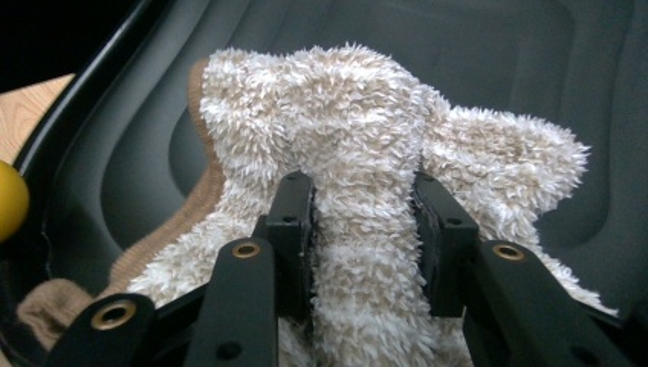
Does pixel (x=450, y=213) sit beyond the 5 centimeters mark from the camera? Return a boolean. -> True
Tell me the distance between the camera and pixel (x=375, y=350). -> About 8.0 centimeters
What's the camera depth reading for pixel (x=350, y=124)? -> About 11.3 centimeters
How far away from the viewer does pixel (x=381, y=317) sit? -> About 8.5 centimeters
